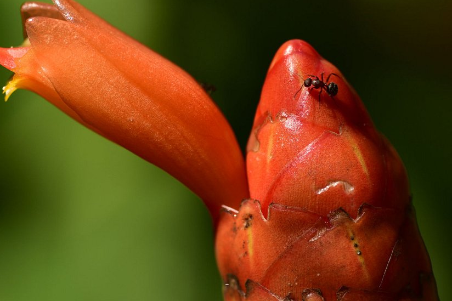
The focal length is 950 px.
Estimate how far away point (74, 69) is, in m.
0.122
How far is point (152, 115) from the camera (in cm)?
12.5
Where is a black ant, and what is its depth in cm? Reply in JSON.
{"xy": [320, 85], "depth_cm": 12.2}
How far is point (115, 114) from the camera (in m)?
0.123
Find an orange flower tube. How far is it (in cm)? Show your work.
Location: (126, 96)
Endpoints: (21, 11), (248, 193)
Size in pixels = √((248 − 21)² + (193 − 11)²) = 291 px
True size ≈ 3.8 cm
Depth = focal length × true size ÷ size in pixels = 950 × 3.8 ÷ 291 = 12.4 cm
